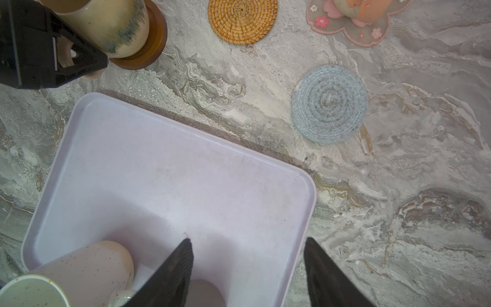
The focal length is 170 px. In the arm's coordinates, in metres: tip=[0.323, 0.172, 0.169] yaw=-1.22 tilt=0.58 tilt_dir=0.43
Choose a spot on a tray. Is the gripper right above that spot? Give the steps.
Tray: at (149, 183)
Spot straight below the gripper: (252, 201)
Error right in the image ≈ -0.156 m
Error up in the image ≈ 0.023 m
Image right, in the arm's axes = (cos(yaw), sin(yaw)) = (cos(-1.22), sin(-1.22)) = (0.344, -0.939)
Image up, in the arm's axes = (-sin(yaw), cos(yaw)) = (0.939, 0.344)
Move = error right · image right + error up · image up = -0.156 · (0.344, -0.939) + 0.023 · (0.939, 0.344) = (-0.032, 0.154) m
Goal = tip + move = (0.323, 0.172) + (-0.032, 0.154) = (0.291, 0.326) m
Distance to move = √((-0.032)² + 0.154²) = 0.157 m
Lined up (within 0.02 m)? 0.157 ≥ 0.02, so no
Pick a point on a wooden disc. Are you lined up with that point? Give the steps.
Wooden disc: at (135, 62)
Spot straight below the gripper: (252, 201)
Error right in the image ≈ -0.180 m
Error up in the image ≈ 0.196 m
Image right, in the arm's axes = (cos(yaw), sin(yaw)) = (cos(-1.22), sin(-1.22)) = (0.344, -0.939)
Image up, in the arm's axes = (-sin(yaw), cos(yaw)) = (0.939, 0.344)
Move = error right · image right + error up · image up = -0.180 · (0.344, -0.939) + 0.196 · (0.939, 0.344) = (0.122, 0.236) m
Goal = tip + move = (0.323, 0.172) + (0.122, 0.236) = (0.445, 0.408) m
Distance to move = √(0.122² + 0.236²) = 0.266 m
Lined up (within 0.02 m)? 0.266 ≥ 0.02, so no
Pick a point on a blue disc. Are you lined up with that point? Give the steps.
Blue disc: at (330, 99)
Spot straight below the gripper: (252, 201)
Error right in the image ≈ 0.112 m
Error up in the image ≈ 0.136 m
Image right, in the arm's axes = (cos(yaw), sin(yaw)) = (cos(-1.22), sin(-1.22)) = (0.344, -0.939)
Image up, in the arm's axes = (-sin(yaw), cos(yaw)) = (0.939, 0.344)
Move = error right · image right + error up · image up = 0.112 · (0.344, -0.939) + 0.136 · (0.939, 0.344) = (0.166, -0.058) m
Goal = tip + move = (0.323, 0.172) + (0.166, -0.058) = (0.489, 0.114) m
Distance to move = √(0.166² + (-0.058)²) = 0.176 m
Lined up (within 0.02 m)? 0.176 ≥ 0.02, so no
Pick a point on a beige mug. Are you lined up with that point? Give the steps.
Beige mug: at (111, 22)
Spot straight below the gripper: (252, 201)
Error right in the image ≈ -0.161 m
Error up in the image ≈ 0.198 m
Image right, in the arm's axes = (cos(yaw), sin(yaw)) = (cos(-1.22), sin(-1.22)) = (0.344, -0.939)
Image up, in the arm's axes = (-sin(yaw), cos(yaw)) = (0.939, 0.344)
Move = error right · image right + error up · image up = -0.161 · (0.344, -0.939) + 0.198 · (0.939, 0.344) = (0.131, 0.219) m
Goal = tip + move = (0.323, 0.172) + (0.131, 0.219) = (0.454, 0.391) m
Distance to move = √(0.131² + 0.219²) = 0.255 m
Lined up (within 0.02 m)? 0.255 ≥ 0.02, so no
